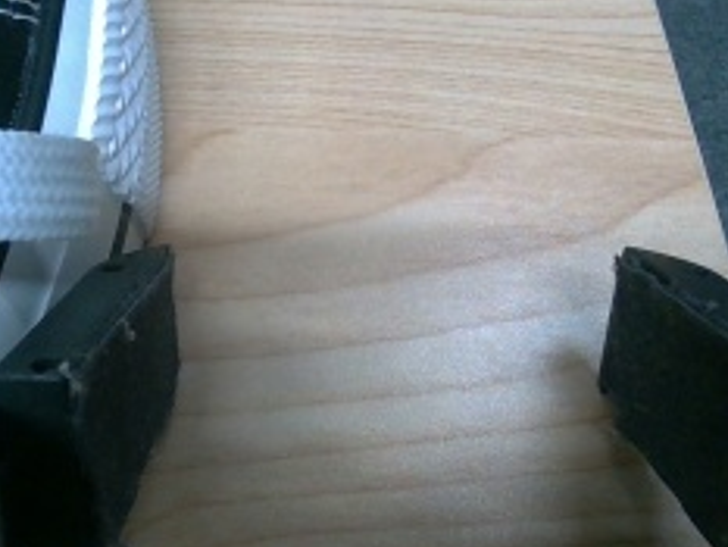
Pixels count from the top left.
Looking at pixel (132, 495) and pixel (488, 176), the one further back is pixel (488, 176).
Measured from the camera, pixel (485, 382) is four inches away.
The range from the camera to pixel (435, 432) is four inches.
The Euclidean distance from pixel (132, 495) to pixel (367, 364) measures two inches.
From where the picture was taken, pixel (442, 304) is about five inches away.
